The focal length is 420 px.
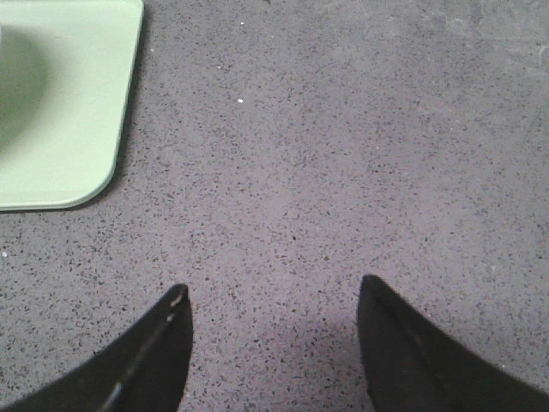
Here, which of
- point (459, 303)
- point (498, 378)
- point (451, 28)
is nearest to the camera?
point (498, 378)

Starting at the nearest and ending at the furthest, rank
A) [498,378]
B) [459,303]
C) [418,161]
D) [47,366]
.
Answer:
[498,378]
[47,366]
[459,303]
[418,161]

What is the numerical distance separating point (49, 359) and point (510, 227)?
12.57 inches

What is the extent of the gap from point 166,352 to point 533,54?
18.06 inches

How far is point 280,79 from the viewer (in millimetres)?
391

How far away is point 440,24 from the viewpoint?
438 millimetres

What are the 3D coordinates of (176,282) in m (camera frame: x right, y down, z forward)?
(-0.064, 0.058, 0.282)

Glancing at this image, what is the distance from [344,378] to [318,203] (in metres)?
0.122

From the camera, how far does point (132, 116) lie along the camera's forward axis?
1.193ft

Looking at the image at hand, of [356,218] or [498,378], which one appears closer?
[498,378]

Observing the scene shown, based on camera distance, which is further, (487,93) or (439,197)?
(487,93)

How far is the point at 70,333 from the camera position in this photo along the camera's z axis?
0.264 m

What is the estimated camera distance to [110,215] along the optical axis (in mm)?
310

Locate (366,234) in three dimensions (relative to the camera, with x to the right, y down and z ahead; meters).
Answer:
(0.068, 0.028, 0.303)

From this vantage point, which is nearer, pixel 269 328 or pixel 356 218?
pixel 269 328

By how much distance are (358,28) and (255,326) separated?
318mm

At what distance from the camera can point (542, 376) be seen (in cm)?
25.3

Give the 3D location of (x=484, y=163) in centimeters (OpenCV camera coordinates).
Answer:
(16.9, -2.6, 33.9)

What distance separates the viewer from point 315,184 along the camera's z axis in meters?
0.327

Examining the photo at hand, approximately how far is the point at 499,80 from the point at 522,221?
15.3 cm

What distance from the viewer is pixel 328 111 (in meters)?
0.370

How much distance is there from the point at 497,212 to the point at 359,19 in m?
0.245

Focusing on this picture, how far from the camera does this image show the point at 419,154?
34.4 cm
